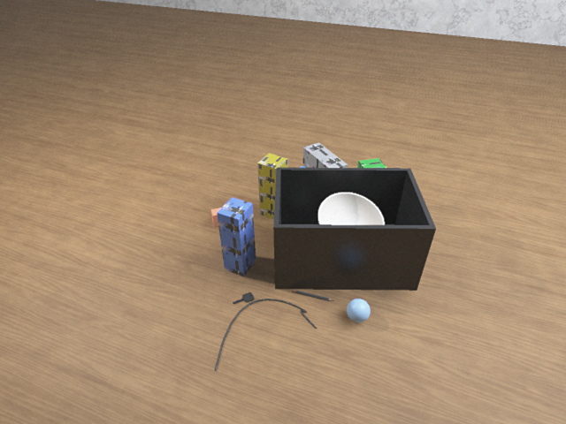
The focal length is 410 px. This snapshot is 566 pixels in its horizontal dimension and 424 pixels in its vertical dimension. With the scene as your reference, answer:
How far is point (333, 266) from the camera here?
3.378 feet

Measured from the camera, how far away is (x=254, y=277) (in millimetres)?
1120

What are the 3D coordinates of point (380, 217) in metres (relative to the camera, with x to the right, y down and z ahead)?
(0.261, 0.015, 1.082)

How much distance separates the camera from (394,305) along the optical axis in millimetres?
1046

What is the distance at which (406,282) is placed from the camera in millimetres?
1063

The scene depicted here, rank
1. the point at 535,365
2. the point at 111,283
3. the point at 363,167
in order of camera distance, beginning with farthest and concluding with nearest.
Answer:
1. the point at 363,167
2. the point at 111,283
3. the point at 535,365

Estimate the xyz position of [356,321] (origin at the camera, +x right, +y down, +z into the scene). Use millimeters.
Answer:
(179, 265, 981)

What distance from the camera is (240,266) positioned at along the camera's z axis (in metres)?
1.101

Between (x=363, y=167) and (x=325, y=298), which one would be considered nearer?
(x=325, y=298)

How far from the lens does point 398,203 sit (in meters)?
1.212

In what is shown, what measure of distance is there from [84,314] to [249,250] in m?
0.448

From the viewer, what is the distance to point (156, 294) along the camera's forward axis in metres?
1.076

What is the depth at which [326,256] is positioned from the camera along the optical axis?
39.69 inches

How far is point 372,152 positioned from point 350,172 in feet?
1.779

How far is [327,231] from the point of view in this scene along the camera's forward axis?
956 mm

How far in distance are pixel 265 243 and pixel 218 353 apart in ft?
1.267

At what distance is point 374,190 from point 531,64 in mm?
1931

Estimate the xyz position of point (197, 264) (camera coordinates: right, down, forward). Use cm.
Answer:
(-24.4, 15.1, 116.0)

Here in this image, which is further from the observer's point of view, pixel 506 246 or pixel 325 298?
pixel 506 246

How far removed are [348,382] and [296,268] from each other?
0.296 m

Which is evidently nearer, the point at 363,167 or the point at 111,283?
the point at 111,283

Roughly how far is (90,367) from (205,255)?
1.341ft

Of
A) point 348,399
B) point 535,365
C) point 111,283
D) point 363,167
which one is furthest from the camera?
point 363,167
